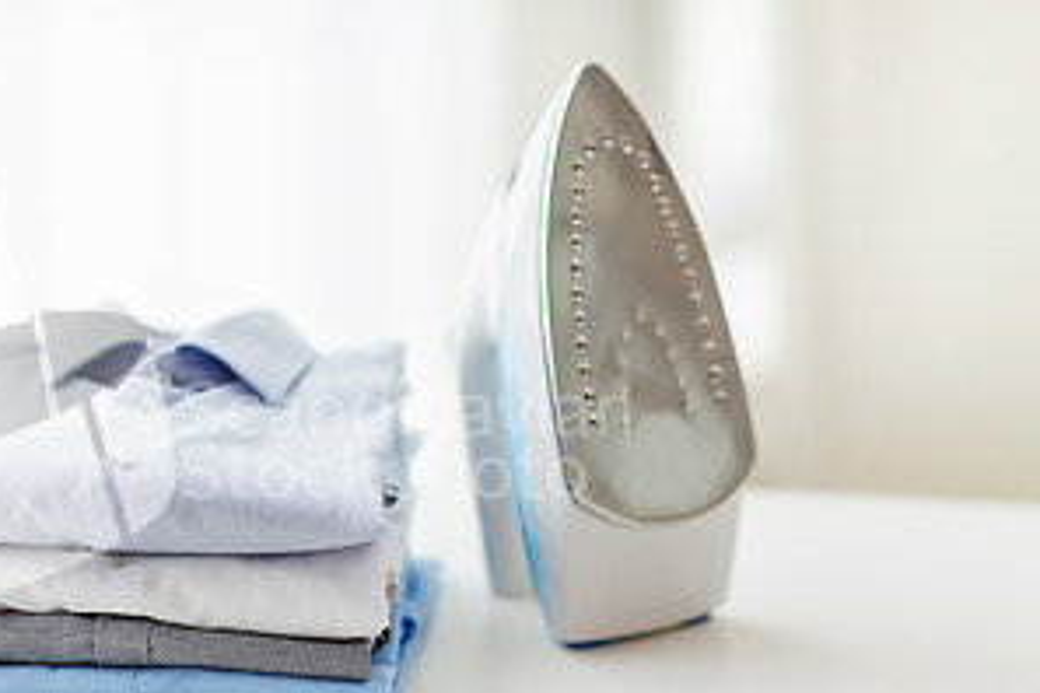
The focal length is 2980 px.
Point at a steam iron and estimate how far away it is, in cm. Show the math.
Location: (600, 379)
Endpoints: (579, 71), (621, 631)
Size in pixels = √((621 − 579)² + (631 − 71)²) = 562 px
Actual size ≈ 26.5 cm
Distance from the camera = focal length × actual size ÷ size in pixels = 2980 × 26.5 ÷ 562 = 140.5 cm
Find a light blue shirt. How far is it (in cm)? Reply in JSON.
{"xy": [155, 687], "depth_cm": 133.5}
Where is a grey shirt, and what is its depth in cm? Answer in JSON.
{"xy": [89, 642], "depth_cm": 134.6}
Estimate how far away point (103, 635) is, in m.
1.343
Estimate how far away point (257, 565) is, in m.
1.339
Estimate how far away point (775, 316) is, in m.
1.927
